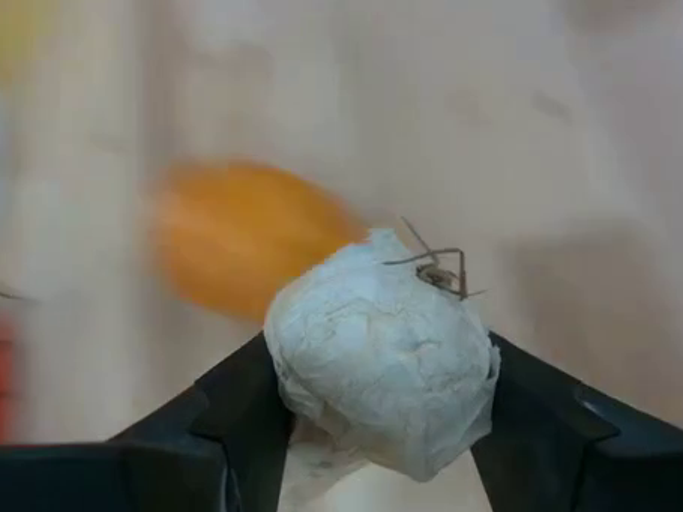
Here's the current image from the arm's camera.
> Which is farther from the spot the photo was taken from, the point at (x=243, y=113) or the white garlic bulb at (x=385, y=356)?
the point at (x=243, y=113)
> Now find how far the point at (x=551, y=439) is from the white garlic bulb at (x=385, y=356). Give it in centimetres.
approx. 2.7 cm
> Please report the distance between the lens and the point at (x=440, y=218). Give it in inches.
approx. 7.5 in
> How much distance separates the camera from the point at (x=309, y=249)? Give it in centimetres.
approx. 15.6 cm
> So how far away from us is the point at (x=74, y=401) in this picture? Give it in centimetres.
approx. 22.6 cm
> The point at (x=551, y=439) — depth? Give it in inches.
approx. 2.6 in
